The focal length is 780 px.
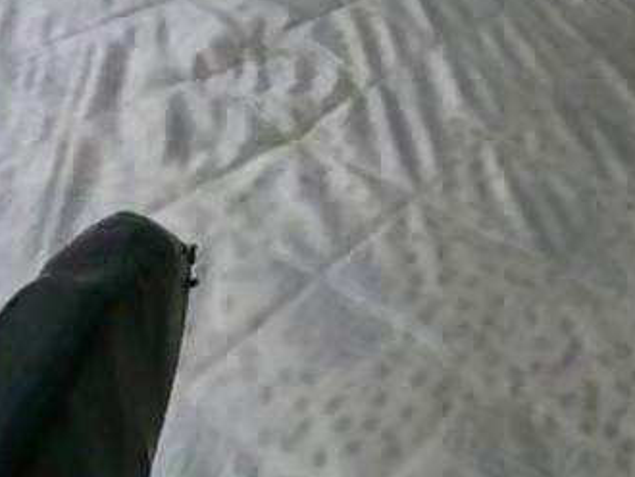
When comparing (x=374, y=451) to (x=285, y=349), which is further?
(x=285, y=349)

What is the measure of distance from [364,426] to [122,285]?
0.946ft

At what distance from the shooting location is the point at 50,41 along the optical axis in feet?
1.876

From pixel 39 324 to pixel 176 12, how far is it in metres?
0.590

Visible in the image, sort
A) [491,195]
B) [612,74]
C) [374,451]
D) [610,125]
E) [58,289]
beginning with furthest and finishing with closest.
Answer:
[612,74]
[610,125]
[491,195]
[374,451]
[58,289]

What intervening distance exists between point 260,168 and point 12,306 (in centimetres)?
41.5

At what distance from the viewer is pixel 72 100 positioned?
0.521 meters

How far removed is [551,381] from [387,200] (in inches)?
5.97

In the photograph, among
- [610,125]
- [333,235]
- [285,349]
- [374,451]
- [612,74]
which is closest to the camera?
[374,451]

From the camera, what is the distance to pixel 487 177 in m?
0.501

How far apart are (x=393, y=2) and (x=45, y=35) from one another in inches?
11.37

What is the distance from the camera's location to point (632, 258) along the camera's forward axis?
1.495ft

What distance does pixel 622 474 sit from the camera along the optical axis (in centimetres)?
34.5

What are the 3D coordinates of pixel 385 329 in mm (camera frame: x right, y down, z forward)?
(36, 47, 396)

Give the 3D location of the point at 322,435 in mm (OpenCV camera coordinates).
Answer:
(3, 88, 348)

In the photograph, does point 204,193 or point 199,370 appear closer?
point 199,370

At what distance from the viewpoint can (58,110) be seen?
0.510 m

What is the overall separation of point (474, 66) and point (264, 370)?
1.133 ft

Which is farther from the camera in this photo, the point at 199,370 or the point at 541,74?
the point at 541,74

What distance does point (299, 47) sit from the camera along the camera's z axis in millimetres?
603

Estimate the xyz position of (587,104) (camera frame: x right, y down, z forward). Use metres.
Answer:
(0.211, -0.104, 0.586)

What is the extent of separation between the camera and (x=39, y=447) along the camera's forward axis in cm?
6.2

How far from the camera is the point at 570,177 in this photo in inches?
20.08
